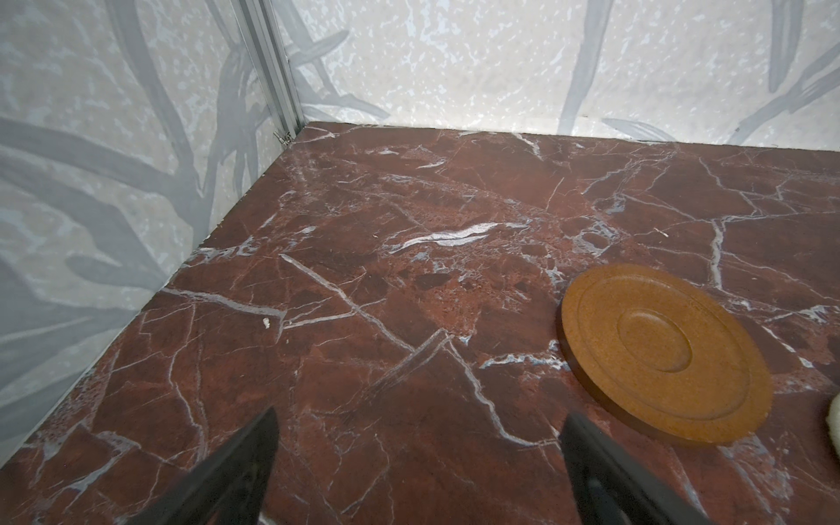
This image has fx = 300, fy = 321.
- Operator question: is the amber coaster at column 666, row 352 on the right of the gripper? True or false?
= true
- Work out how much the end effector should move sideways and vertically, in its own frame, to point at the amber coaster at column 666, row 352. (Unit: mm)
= 151 to the right; 38 down
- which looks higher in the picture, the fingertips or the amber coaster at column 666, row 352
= the amber coaster at column 666, row 352
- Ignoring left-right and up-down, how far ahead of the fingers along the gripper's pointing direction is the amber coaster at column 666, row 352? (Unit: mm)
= 72
